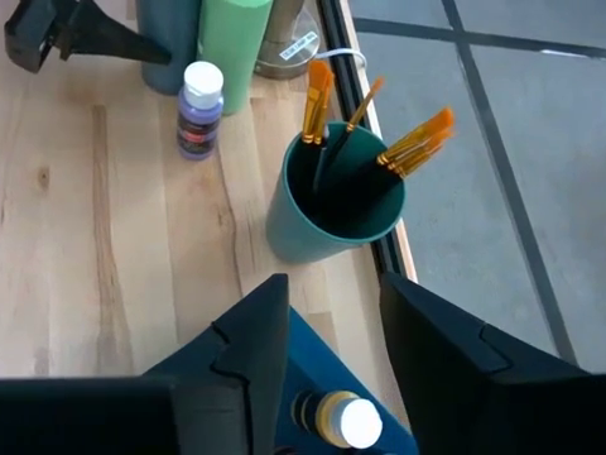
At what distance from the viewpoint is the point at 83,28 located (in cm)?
28.5

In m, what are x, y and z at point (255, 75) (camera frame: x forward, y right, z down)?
(0.422, -0.048, -0.156)

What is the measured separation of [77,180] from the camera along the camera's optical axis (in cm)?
33.7

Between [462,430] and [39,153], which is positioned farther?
[39,153]

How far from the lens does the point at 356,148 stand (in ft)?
0.959

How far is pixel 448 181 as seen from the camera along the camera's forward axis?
1546 mm

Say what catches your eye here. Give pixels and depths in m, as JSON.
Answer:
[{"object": "teal cup", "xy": [326, 209], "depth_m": 0.334}]

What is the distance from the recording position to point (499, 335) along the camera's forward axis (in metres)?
0.072

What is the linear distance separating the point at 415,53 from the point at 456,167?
0.521 metres

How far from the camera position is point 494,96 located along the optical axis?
1760mm

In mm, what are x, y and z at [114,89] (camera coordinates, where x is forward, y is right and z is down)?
(372, -171, -125)

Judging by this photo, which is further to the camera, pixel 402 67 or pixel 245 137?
pixel 402 67

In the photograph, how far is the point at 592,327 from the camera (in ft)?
5.018

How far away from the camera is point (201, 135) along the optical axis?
0.334 m

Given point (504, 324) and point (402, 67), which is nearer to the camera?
point (504, 324)

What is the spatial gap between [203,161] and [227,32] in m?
0.119

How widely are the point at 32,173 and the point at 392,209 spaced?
28.3 centimetres

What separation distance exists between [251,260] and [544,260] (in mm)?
1548
